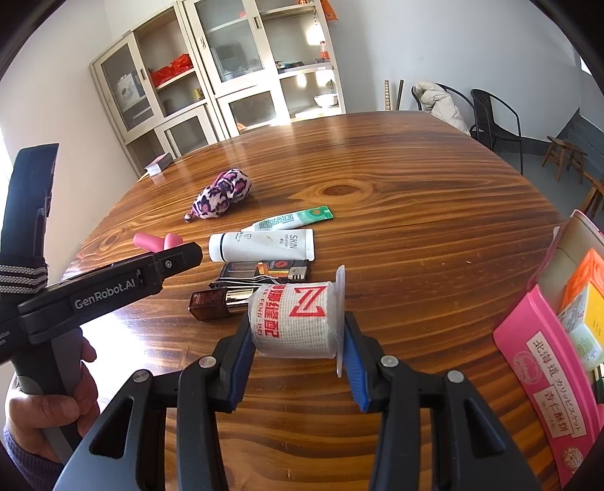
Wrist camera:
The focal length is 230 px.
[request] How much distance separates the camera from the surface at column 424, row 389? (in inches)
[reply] Approx. 2.5 in.
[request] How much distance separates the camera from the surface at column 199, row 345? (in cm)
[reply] Approx. 17.0 cm.
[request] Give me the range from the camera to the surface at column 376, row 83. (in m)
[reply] Approx. 1.397 m.
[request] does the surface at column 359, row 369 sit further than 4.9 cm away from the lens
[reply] Yes.
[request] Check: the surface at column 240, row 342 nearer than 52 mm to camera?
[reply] No.
